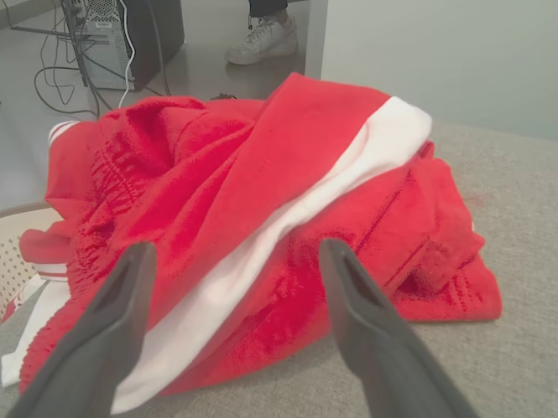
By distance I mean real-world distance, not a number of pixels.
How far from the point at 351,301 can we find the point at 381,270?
3.40 inches

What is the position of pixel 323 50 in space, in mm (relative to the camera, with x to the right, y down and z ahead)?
(71, -260, 689)

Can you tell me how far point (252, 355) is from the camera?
0.548 ft

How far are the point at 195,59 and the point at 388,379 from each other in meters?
1.683

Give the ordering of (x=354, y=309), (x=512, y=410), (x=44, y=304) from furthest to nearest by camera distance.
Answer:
(x=44, y=304) > (x=512, y=410) > (x=354, y=309)

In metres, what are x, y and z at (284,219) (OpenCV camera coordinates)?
(0.002, 0.004, 0.154)

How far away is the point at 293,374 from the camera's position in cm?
18.0

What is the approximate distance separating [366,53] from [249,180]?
57.9 centimetres

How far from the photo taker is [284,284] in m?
0.162

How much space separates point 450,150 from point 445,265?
16.3cm

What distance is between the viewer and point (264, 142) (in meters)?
0.165

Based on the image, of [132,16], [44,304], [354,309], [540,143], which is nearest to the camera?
[354,309]

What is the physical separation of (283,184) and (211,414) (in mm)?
101

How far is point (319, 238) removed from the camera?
157mm

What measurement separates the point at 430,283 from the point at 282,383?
0.079 m

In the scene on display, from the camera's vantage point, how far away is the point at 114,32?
1145 millimetres

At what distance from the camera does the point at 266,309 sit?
0.165 m

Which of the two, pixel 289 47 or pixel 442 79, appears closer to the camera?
pixel 442 79

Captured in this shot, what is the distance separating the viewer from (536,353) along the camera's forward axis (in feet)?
0.604

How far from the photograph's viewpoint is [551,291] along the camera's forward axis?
0.211 meters

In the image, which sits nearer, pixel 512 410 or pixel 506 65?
pixel 512 410

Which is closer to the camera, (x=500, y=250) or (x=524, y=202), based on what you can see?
(x=500, y=250)

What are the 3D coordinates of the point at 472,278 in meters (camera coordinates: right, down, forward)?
(0.089, 0.032, 0.195)
